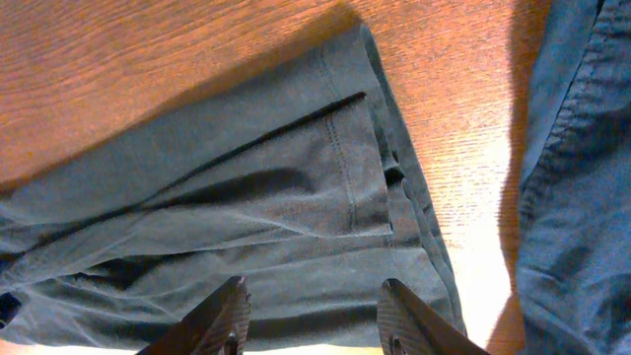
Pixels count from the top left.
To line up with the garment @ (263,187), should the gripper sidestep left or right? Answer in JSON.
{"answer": "left"}
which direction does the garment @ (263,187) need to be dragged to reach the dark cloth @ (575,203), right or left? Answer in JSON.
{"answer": "right"}
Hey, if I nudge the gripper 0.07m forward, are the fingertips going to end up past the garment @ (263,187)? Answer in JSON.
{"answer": false}
